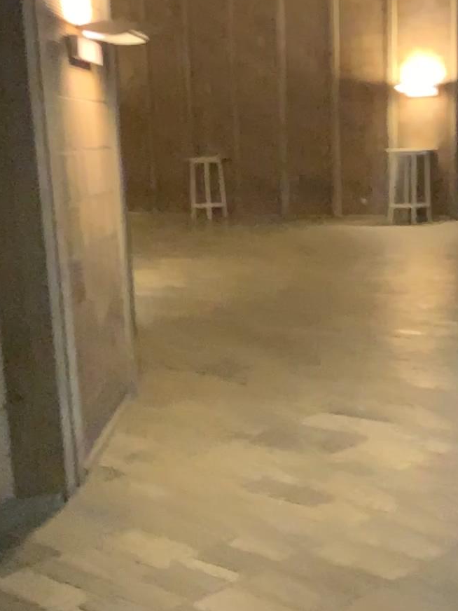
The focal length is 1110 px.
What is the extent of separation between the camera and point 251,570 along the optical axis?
414cm

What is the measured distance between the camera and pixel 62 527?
4656 millimetres

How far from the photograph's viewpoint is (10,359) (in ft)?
16.3

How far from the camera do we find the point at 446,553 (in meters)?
4.21
